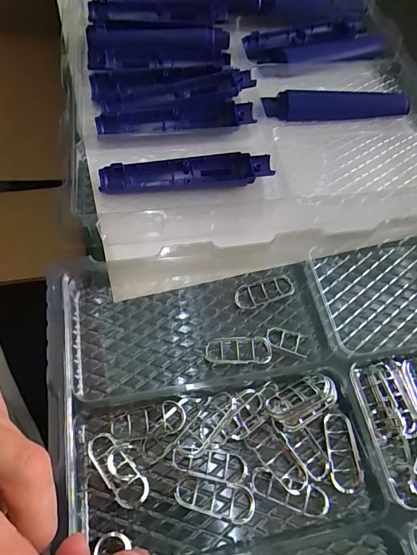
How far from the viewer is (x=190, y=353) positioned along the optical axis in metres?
0.307

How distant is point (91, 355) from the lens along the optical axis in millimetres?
300

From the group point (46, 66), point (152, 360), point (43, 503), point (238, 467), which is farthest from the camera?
point (46, 66)

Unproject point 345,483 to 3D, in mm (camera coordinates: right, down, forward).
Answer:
(96, 144, 270)

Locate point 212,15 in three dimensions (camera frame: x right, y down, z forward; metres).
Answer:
(0.005, -0.318, 0.476)

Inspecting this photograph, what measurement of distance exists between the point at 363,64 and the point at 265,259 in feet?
1.109

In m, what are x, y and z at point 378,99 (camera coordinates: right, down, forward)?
(0.199, -0.209, 0.460)

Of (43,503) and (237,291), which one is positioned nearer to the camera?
(43,503)

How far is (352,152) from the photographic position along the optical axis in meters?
0.421

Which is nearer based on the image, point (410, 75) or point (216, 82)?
point (216, 82)

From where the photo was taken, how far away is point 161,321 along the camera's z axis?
0.319m

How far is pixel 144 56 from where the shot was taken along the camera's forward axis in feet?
1.522

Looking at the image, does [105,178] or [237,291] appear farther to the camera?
[105,178]

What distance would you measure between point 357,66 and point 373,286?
0.324m

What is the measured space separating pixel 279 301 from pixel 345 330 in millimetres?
59

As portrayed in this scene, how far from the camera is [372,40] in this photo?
0.531 m

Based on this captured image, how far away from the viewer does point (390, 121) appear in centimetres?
44.7

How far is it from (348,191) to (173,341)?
0.233 meters

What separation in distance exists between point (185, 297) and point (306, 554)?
198 mm

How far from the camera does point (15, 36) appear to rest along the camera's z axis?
64.7 cm

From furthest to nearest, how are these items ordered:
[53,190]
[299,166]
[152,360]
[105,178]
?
1. [53,190]
2. [299,166]
3. [105,178]
4. [152,360]

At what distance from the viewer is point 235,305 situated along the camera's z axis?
32.8 cm
